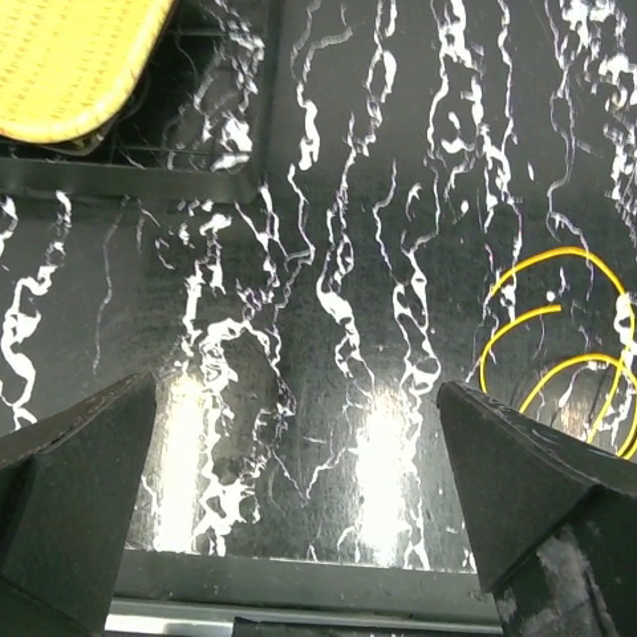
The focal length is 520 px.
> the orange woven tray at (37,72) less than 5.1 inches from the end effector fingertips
No.
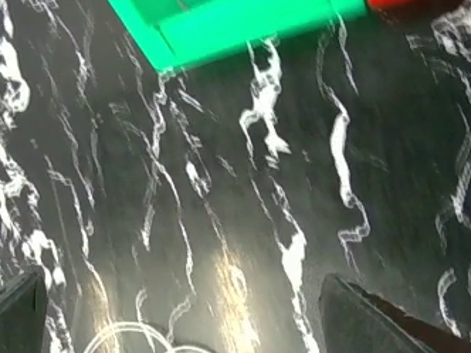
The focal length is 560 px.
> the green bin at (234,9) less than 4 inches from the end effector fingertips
No.
